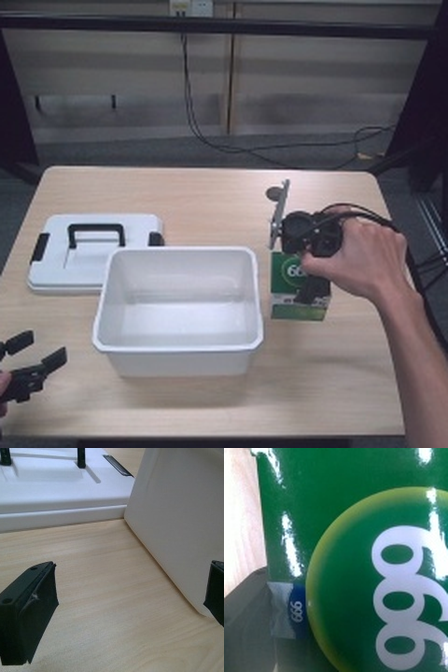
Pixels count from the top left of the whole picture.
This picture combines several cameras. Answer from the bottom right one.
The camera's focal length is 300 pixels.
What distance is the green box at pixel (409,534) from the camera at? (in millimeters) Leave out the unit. 73
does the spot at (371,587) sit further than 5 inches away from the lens no
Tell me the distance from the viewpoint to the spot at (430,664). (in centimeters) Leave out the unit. 7.7
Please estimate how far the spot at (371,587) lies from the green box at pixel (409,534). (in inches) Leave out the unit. 0.7
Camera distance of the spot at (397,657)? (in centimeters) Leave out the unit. 7.8
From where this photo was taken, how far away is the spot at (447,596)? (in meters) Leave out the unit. 0.073
